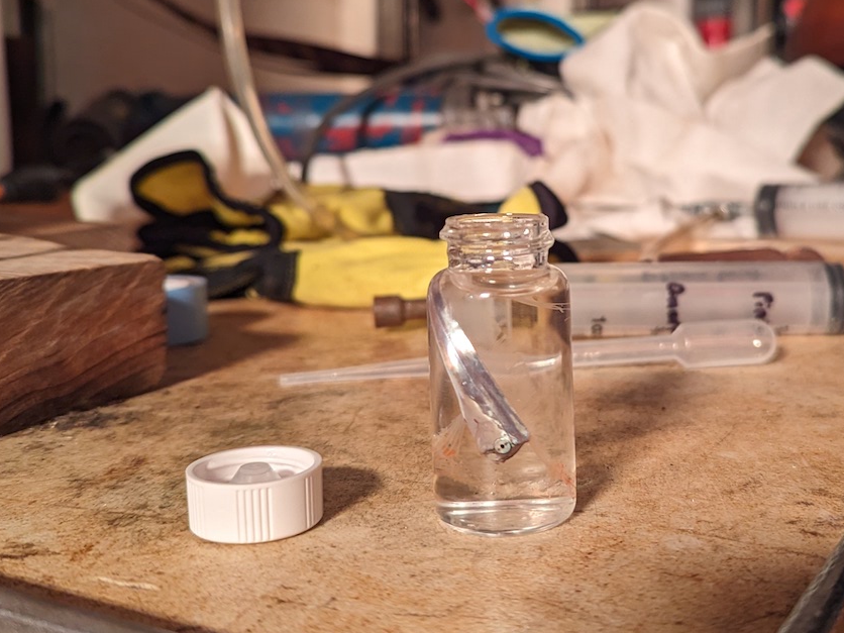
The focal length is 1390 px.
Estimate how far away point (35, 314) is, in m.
0.314
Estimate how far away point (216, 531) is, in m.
0.263
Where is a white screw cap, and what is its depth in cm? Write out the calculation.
Pixel: (254, 494)
Edges: (187, 503), (320, 486)
Apparent size = √((320 - 187)² + (503 - 486)²) = 134 px
Real size ≈ 2.5 cm
Distance = focal length · real size / apparent size = 1390 · 2.5 / 134 = 25.9 cm
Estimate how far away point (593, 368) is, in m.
0.359
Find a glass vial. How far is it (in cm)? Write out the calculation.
Pixel: (520, 368)
Edges: (501, 215), (507, 532)
Apparent size = √((507 - 501)² + (532 - 215)²) = 317 px
Real size ≈ 6.2 cm
Distance = focal length · real size / apparent size = 1390 · 6.2 / 317 = 27.2 cm
